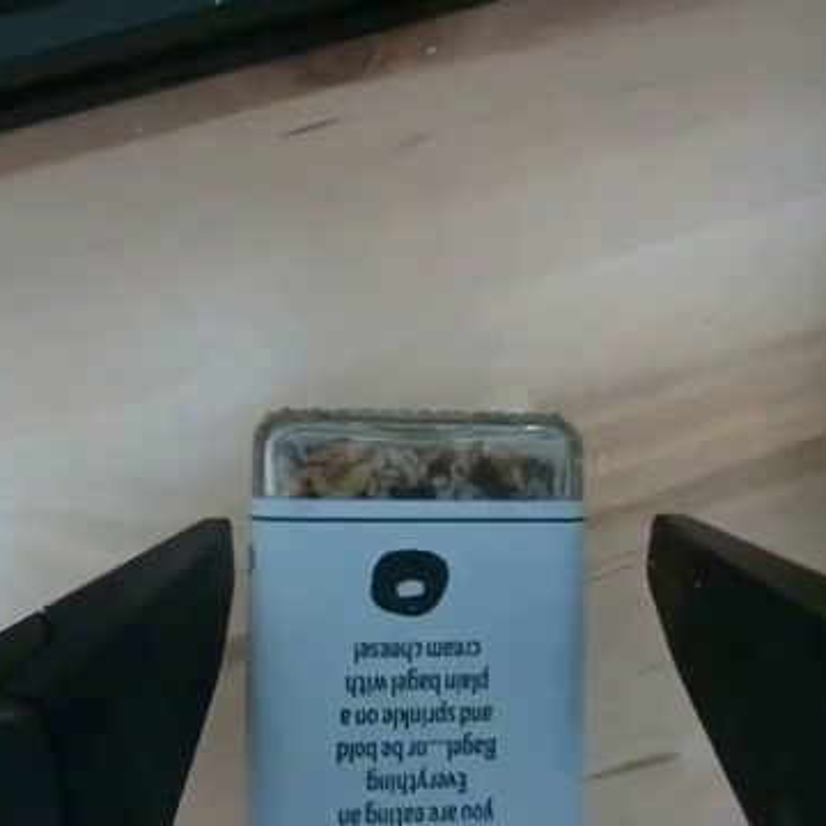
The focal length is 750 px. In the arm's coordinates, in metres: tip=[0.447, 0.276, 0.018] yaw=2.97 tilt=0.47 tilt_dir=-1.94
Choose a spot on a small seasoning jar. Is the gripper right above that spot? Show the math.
Small seasoning jar: pixel (416, 620)
Spot straight below the gripper: (454, 549)
Gap right in the picture ≈ -0.009 m
Gap up in the picture ≈ -0.006 m
Picture right, in the arm's axes = (cos(yaw), sin(yaw)) = (cos(2.97), sin(2.97)) = (-0.985, 0.171)
Picture up, in the arm's axes = (-sin(yaw), cos(yaw)) = (-0.171, -0.985)
Move = gap right × picture right + gap up × picture up = -0.009 × (-0.985, 0.171) + (-0.006) × (-0.171, -0.985) = (0.010, 0.004) m
Target = tip + move = (0.447, 0.276) + (0.010, 0.004) = (0.457, 0.280) m
Distance to move = √(0.010² + 0.004²) = 0.011 m
Lined up (within 0.02 m)? 0.011 < 0.02, so yes
